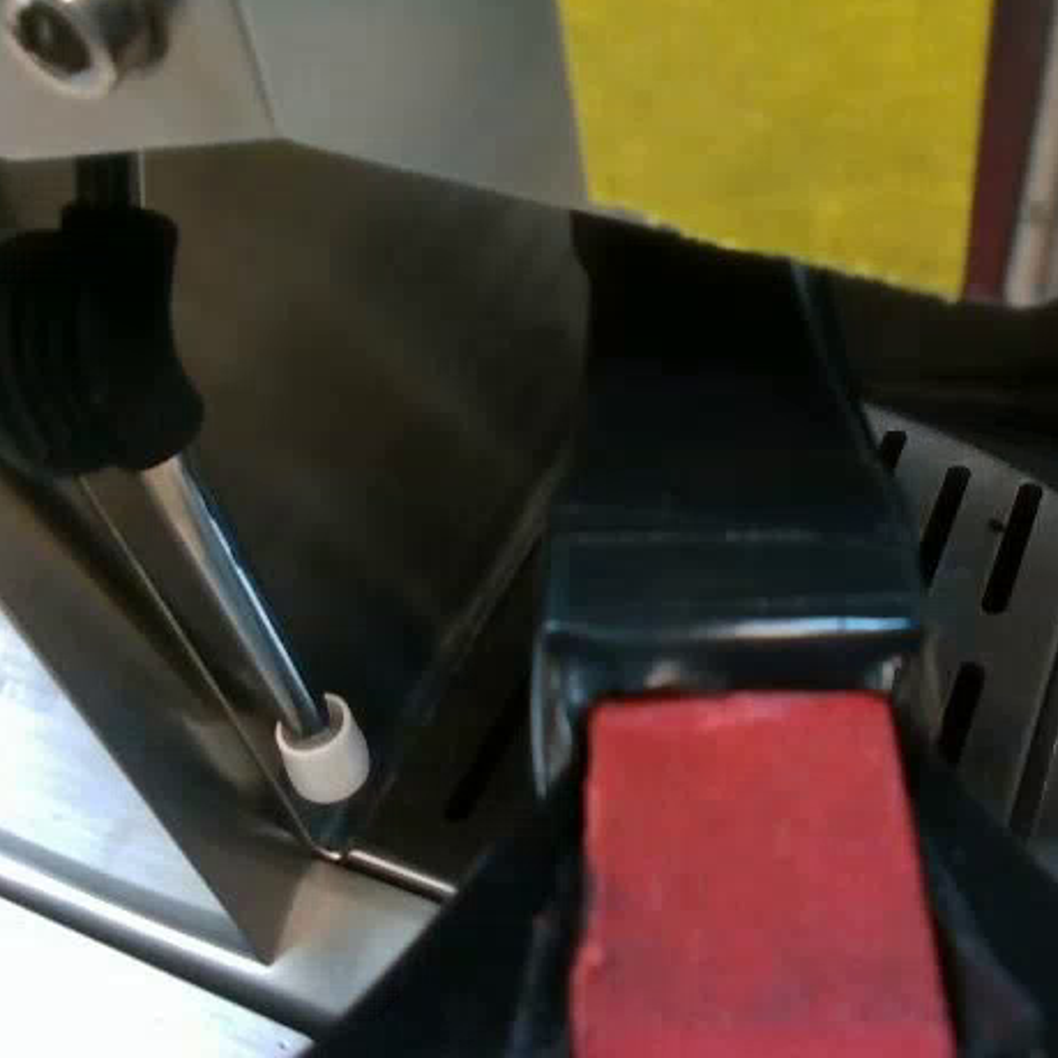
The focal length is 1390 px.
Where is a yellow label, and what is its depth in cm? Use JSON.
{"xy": [777, 91], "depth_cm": 7.9}
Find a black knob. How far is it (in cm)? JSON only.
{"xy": [63, 344], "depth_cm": 14.8}
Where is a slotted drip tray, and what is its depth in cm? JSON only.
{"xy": [973, 575], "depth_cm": 28.1}
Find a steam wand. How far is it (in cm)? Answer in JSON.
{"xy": [236, 598], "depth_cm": 19.3}
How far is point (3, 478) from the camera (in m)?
0.163
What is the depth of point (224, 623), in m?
0.197
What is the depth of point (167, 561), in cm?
18.3
